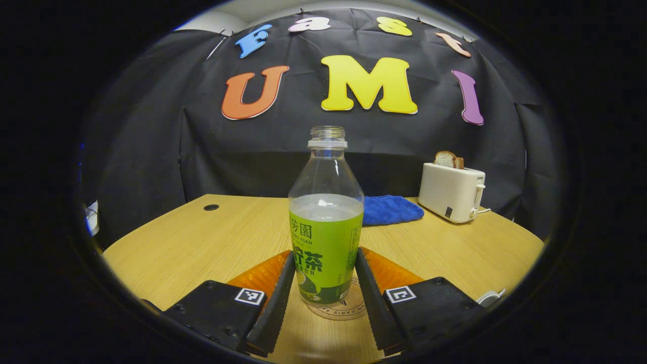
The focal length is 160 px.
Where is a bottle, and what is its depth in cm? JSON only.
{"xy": [326, 195], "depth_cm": 10.4}
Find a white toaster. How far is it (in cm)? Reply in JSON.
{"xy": [452, 186], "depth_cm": 30.1}
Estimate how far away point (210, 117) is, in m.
0.501
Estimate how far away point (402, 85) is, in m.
0.401
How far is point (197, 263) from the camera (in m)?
0.164
